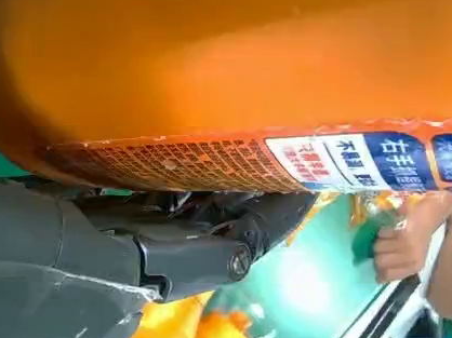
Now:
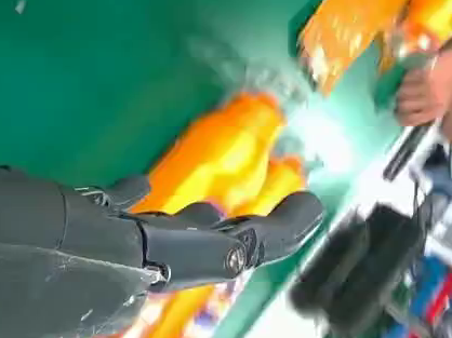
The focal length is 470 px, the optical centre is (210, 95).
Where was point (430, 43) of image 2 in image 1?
[403, 203]
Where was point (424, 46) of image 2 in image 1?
[397, 205]
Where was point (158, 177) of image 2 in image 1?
hidden
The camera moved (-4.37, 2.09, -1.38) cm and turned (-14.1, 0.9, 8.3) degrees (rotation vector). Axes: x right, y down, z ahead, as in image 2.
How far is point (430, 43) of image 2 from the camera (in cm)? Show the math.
In image 1: (403, 203)
Lens distortion: small
Corrected for the turn = (403, 203) rotated by (14.1, -0.9, -8.3) degrees = (396, 58)
Disparity in x = 396 - 430 = -34 px
Pixels from centre = 396 - 210 = 186 px
Depth = (focal length * move right - pixels from centre * move ahead) / disparity = (470 * (-4.37) - 186 * (-1.38)) / (-34) = (-2053.9 - (-256.68)) / (-34) = -1797.22 / (-34) = 52.9 cm
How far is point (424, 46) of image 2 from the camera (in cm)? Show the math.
In image 1: (397, 205)
Lens distortion: small
Corrected for the turn = (397, 205) rotated by (14.1, -0.9, -8.3) degrees = (390, 61)
Disparity in x = 390 - 424 = -34 px
Pixels from centre = 390 - 210 = 180 px
Depth = (focal length * move right - pixels from centre * move ahead) / disparity = (470 * (-4.37) - 180 * (-1.38)) / (-34) = (-2053.9 - (-248.4)) / (-34) = -1805.5 / (-34) = 53.1 cm
